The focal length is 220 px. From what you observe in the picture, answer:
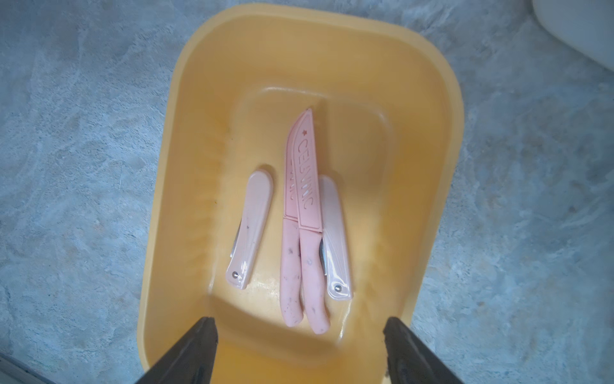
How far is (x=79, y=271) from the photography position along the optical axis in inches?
9.11

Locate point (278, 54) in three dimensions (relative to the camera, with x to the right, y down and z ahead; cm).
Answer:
(-1.4, -9.3, 14.7)

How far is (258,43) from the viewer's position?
0.449ft

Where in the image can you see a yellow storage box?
[165, 186]

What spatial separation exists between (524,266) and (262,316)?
0.741 feet

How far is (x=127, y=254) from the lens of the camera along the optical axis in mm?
223

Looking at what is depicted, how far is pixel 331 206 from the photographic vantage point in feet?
0.587

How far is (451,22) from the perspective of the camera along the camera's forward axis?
168mm

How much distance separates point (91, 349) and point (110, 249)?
11.1 centimetres

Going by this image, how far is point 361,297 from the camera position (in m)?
0.187

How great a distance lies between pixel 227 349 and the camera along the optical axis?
20.2cm

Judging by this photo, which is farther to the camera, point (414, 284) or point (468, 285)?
point (468, 285)

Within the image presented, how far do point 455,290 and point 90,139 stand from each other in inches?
14.57

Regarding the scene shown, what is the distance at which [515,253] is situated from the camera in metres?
0.173

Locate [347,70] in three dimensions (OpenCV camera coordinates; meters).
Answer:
(0.033, -0.082, 0.146)

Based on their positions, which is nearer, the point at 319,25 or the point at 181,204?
the point at 319,25

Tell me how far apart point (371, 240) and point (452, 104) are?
0.108m

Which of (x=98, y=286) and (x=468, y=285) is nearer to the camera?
(x=468, y=285)
